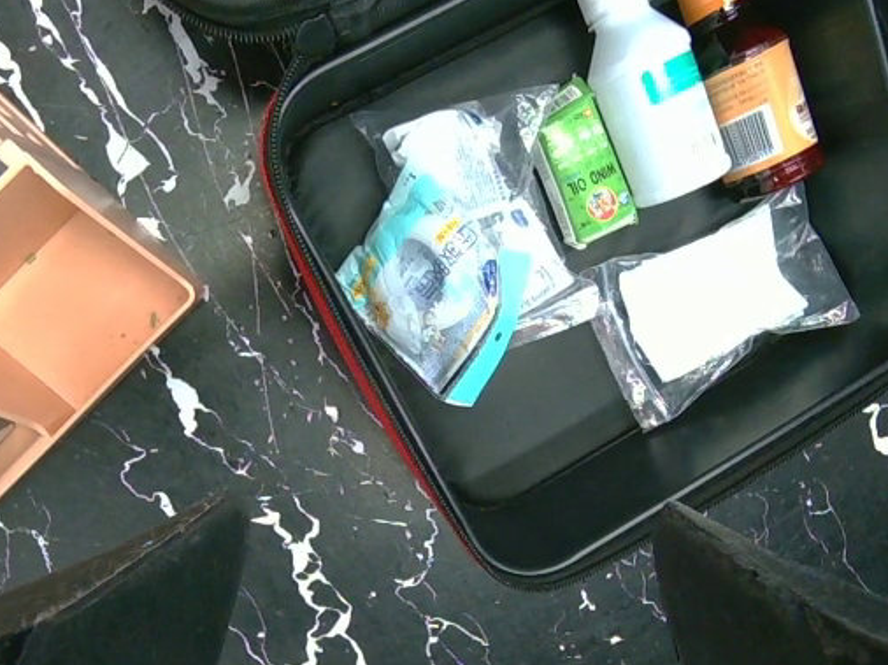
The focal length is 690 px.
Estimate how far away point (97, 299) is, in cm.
30.2
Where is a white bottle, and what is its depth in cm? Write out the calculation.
Pixel: (644, 76)
Edges: (600, 105), (698, 73)
Size in the image = sqrt((698 - 600)**2 + (105 - 73)**2) = 103 px
Physical size ~ 4.3 cm
Depth = focal length * physical size / size in the image = 690 * 4.3 / 103 = 28.8 cm
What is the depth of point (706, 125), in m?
0.30
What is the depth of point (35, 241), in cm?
27.9
